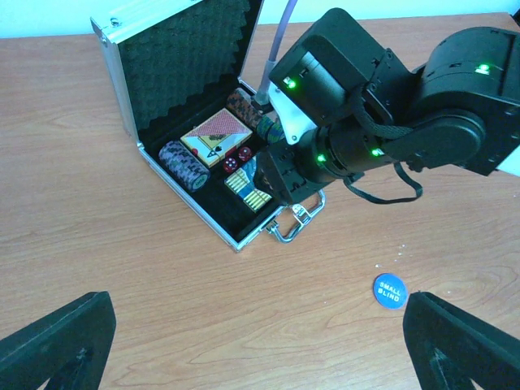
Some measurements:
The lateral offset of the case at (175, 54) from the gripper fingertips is 10 cm to the left.
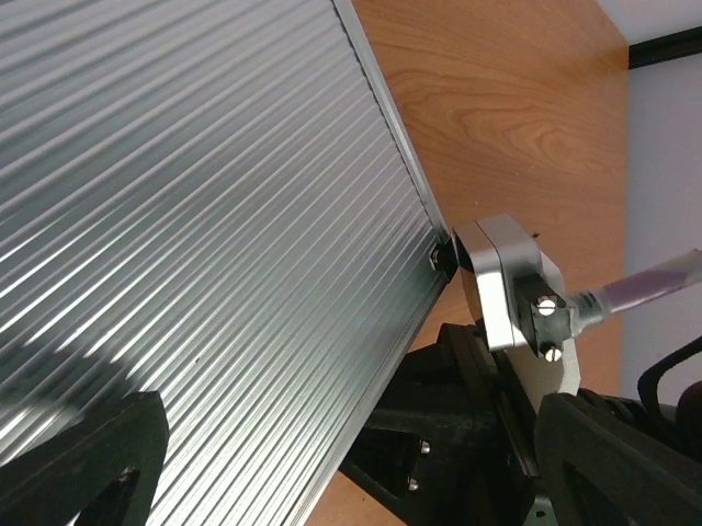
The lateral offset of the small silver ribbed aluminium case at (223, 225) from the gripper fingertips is 3 cm to the left.
